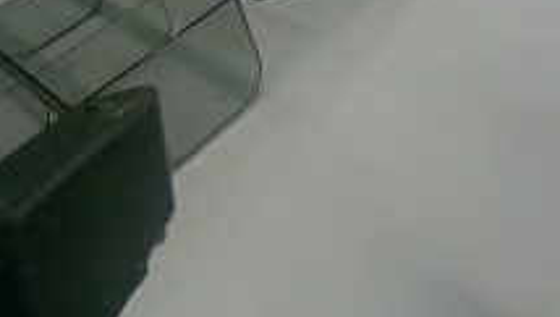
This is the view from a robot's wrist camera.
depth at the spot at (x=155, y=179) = 9.0 centimeters
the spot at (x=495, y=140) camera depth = 18.0 centimeters
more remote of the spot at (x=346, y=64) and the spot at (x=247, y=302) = The spot at (x=346, y=64)
